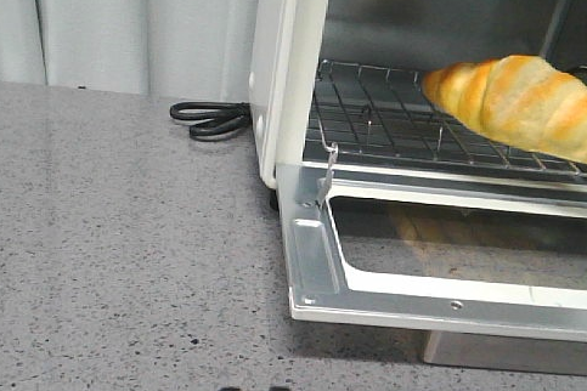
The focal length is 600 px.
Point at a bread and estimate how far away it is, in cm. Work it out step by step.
Pixel: (514, 100)
Endpoints: (527, 149), (548, 63)
Span in pixels = √((548 - 527)² + (149 - 63)²) = 89 px
Real span ≈ 5.5 cm
Depth = focal length · real span / span in pixels = 600 · 5.5 / 89 = 37.1 cm
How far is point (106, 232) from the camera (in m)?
0.396
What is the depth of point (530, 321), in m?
0.298
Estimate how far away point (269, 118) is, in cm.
40.7
